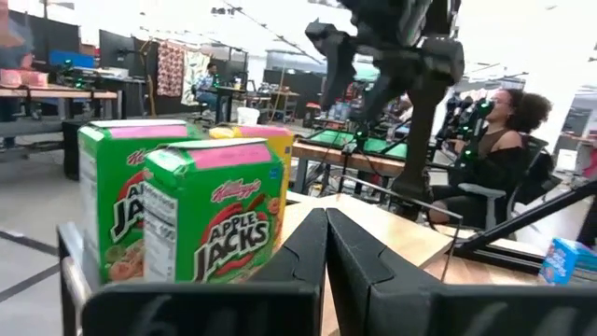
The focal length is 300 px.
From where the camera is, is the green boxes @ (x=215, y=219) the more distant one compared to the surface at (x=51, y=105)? No
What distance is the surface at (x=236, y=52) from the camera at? About 512.6 cm
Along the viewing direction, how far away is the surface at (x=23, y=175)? About 283.0 cm
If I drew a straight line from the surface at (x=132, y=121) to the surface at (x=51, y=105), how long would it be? About 447.5 cm
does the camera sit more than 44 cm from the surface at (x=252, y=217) No
